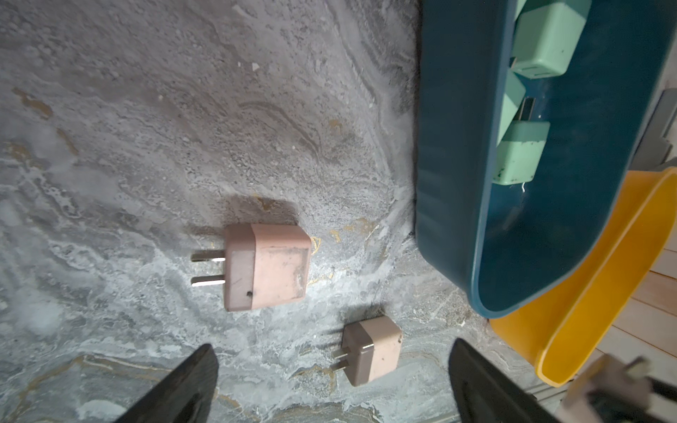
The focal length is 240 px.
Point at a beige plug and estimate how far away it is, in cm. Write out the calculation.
Location: (372, 338)
Edge pixels: (355, 323), (379, 377)
Size in pixels = sqrt((379 - 355)^2 + (377 - 323)^2) = 59 px
Real size: about 4.6 cm
Distance from the camera = focal length * real size / size in pixels = 240 * 4.6 / 59 = 18.7 cm
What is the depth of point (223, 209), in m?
0.134
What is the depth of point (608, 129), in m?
0.176
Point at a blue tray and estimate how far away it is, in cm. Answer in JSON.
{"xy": [506, 240], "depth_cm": 22.7}
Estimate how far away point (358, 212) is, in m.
0.171
